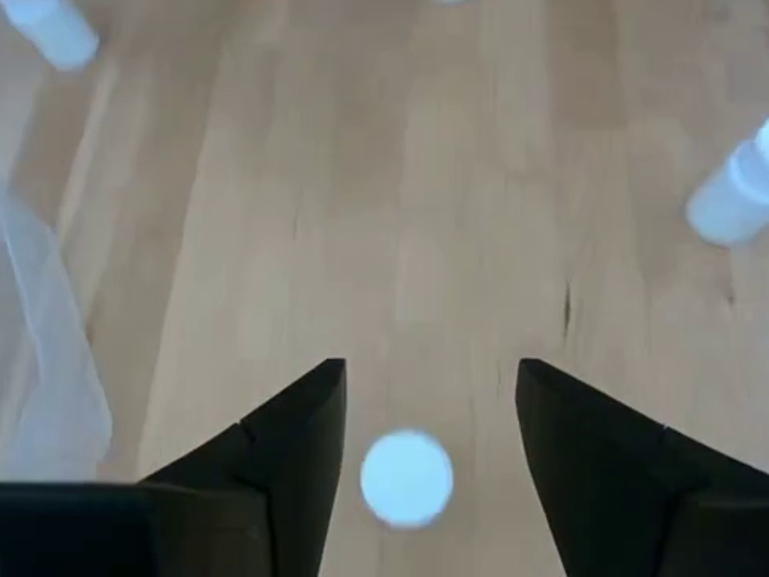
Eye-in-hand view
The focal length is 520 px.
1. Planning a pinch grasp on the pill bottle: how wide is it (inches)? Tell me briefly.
About 1.4 inches.
